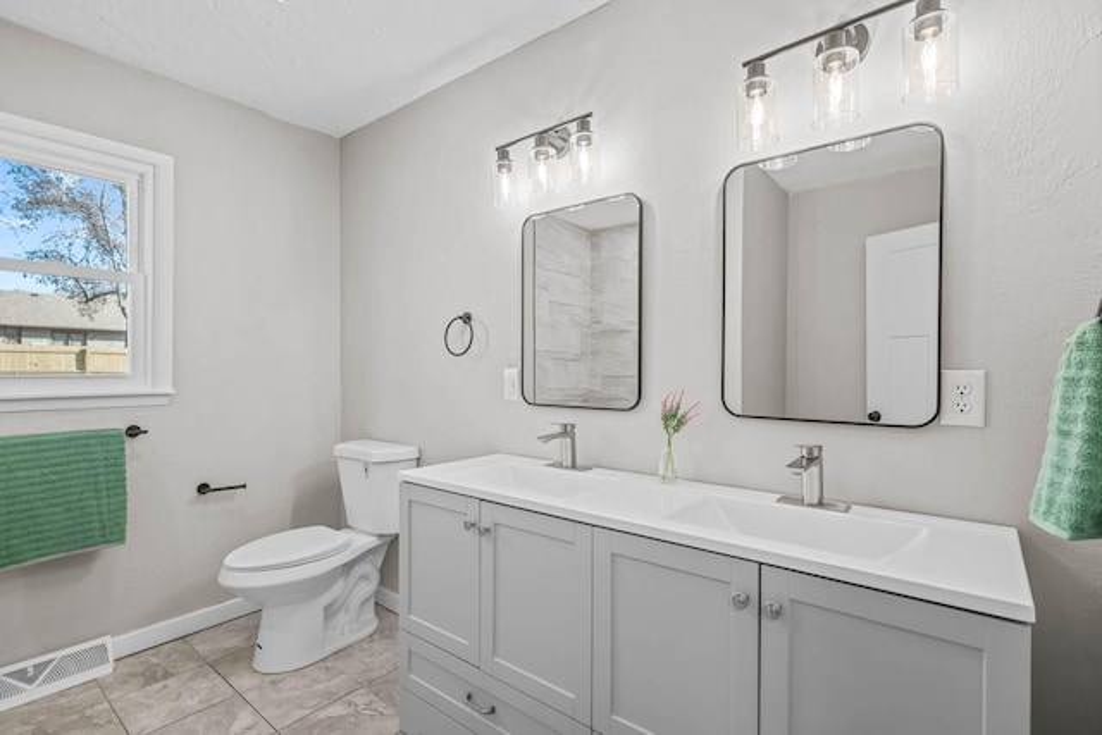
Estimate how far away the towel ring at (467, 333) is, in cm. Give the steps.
Endpoints: (459, 313), (459, 358)
True size: about 19.7 cm
Size in the image = 358 - 313 = 45 px
Focal length: about 570 px
Distance = focal length * true size / size in the image = 570 * 19.7 / 45 = 249.5 cm
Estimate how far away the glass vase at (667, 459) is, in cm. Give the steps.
Endpoints: (666, 437), (669, 481)
True size: about 13.8 cm
Size in the image = sqrt((669 - 666)^2 + (481 - 437)^2) = 44 px
Distance = focal length * true size / size in the image = 570 * 13.8 / 44 = 178.8 cm
